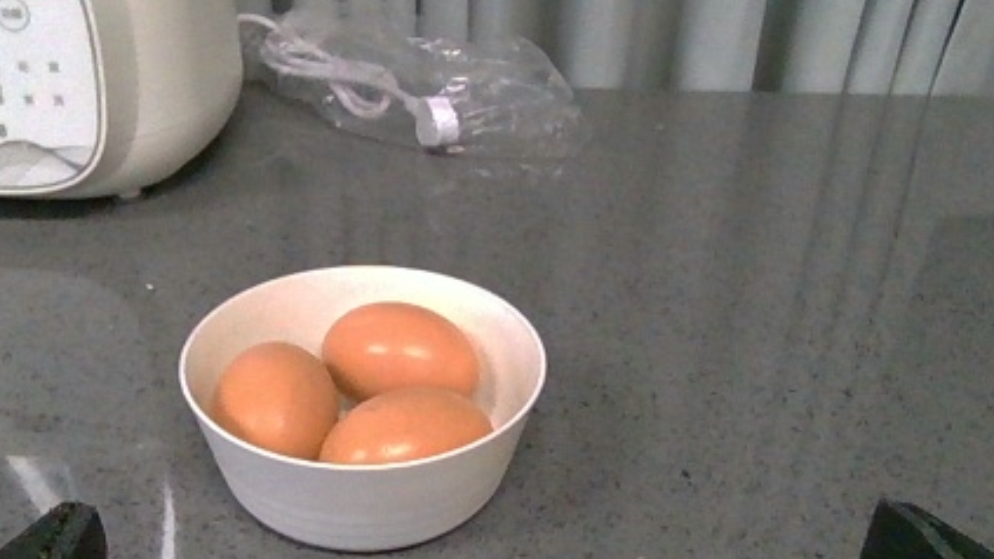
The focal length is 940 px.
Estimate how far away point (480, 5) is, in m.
0.701
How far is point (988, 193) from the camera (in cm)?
54.6
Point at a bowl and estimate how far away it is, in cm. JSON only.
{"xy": [358, 508], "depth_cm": 27.5}
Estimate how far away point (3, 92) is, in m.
0.461
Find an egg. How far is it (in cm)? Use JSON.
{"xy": [412, 423], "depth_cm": 28.3}
